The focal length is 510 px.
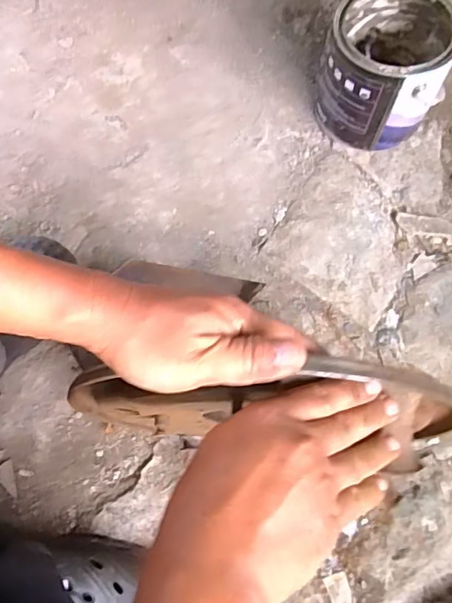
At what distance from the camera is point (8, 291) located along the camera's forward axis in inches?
10.19

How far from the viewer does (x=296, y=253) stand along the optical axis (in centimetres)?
67.8

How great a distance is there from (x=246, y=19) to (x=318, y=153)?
24.1 centimetres

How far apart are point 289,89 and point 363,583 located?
646 millimetres

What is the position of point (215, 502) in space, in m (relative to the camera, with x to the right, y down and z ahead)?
(-0.006, 0.095, 0.245)

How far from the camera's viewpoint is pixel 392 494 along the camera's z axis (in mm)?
624

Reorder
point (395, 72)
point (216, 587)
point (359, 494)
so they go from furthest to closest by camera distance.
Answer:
1. point (395, 72)
2. point (359, 494)
3. point (216, 587)

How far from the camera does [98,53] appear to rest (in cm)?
72.6

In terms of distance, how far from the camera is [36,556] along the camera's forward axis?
46.2 cm

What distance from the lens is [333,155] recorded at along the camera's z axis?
71.7 centimetres

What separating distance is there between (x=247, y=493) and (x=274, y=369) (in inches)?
2.51

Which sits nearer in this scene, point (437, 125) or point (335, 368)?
point (335, 368)

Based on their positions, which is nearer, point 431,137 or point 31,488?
point 31,488

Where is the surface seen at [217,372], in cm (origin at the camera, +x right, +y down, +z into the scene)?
(-0.5, 3.8, 27.6)

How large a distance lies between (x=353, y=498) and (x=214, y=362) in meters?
0.109

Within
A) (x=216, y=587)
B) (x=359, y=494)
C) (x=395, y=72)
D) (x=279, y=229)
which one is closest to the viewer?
(x=216, y=587)

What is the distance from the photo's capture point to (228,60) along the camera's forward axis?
74.7cm

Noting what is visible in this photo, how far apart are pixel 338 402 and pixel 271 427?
5.5cm

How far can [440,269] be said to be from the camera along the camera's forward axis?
0.703m

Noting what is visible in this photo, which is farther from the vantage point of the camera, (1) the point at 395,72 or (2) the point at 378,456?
(1) the point at 395,72

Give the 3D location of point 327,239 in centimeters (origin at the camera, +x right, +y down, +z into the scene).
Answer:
(13.1, -8.2, 68.0)

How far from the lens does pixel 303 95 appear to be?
0.745 m

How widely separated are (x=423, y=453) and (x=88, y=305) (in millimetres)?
520
